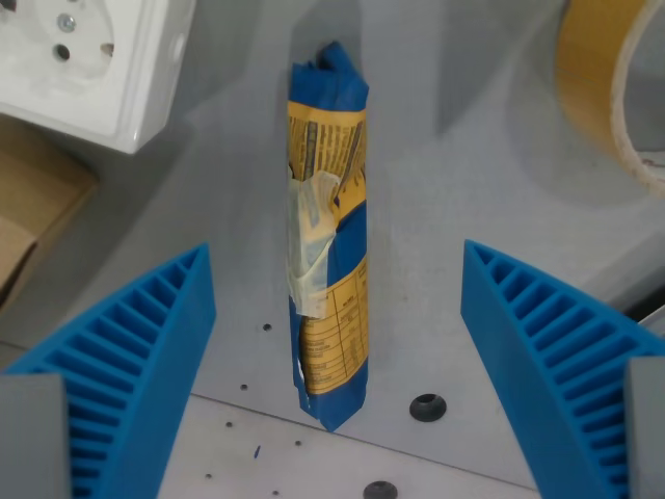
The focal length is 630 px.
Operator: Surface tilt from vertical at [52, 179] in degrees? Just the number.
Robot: 1
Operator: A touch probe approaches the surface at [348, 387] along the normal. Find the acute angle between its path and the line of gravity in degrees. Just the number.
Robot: 42
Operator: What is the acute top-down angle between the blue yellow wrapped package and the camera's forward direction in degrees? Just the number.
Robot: 0
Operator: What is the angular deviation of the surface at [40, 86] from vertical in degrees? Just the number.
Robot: 43
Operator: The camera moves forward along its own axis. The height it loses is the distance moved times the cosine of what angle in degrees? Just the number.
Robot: 26
